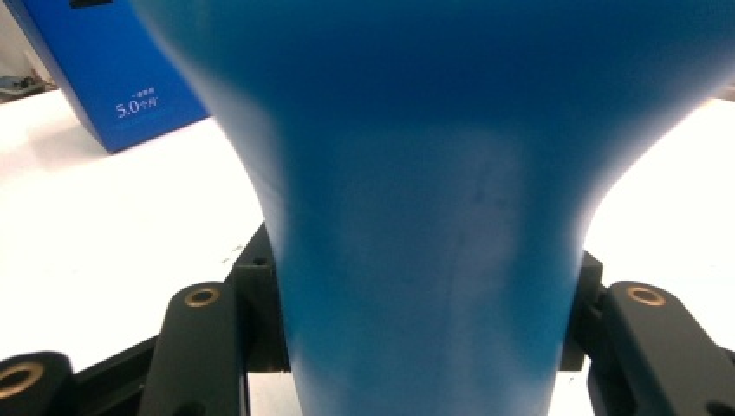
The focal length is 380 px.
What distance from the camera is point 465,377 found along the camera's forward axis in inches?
2.69

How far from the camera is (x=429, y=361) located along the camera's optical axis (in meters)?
0.066

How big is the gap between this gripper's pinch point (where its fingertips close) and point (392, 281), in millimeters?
54

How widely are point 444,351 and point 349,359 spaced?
0.056ft

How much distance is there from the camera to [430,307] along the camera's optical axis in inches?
2.39

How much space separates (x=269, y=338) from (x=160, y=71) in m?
0.337

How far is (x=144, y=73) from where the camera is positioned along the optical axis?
0.326 metres

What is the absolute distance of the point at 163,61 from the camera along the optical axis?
13.06 inches

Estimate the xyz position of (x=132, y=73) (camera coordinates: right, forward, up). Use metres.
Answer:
(-0.201, 0.320, 0.114)

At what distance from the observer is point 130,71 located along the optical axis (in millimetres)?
319

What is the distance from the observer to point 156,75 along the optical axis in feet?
1.090

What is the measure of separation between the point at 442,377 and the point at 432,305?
17 mm

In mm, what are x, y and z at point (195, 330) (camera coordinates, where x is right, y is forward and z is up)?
(-29, 62, -20)

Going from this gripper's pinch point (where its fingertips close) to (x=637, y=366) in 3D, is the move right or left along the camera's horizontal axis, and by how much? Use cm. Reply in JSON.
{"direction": "right", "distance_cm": 3.1}

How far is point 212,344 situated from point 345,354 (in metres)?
0.023

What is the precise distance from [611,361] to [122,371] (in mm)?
84

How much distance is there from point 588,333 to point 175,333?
0.247ft

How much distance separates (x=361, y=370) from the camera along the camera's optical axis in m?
0.069

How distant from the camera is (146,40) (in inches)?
12.48

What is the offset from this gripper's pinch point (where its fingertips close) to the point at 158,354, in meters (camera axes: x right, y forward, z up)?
(-0.040, -0.056, -0.016)

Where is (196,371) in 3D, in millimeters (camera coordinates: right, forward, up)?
(-24, 54, -24)
